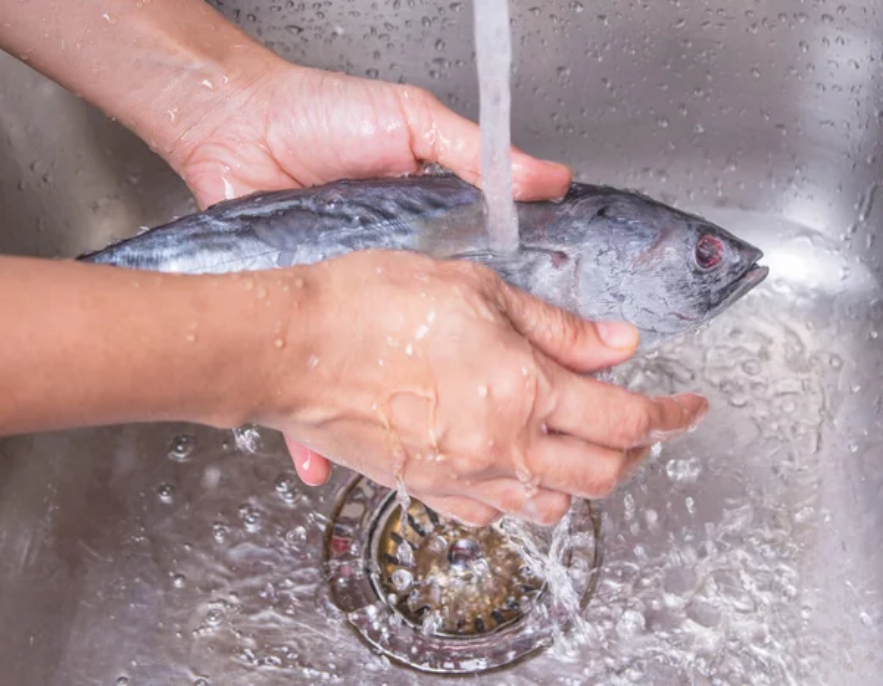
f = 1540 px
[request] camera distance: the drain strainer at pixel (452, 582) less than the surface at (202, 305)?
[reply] no
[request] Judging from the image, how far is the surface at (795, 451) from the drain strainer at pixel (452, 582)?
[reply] 6.6 inches
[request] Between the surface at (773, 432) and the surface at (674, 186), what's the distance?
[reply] 5.6 inches
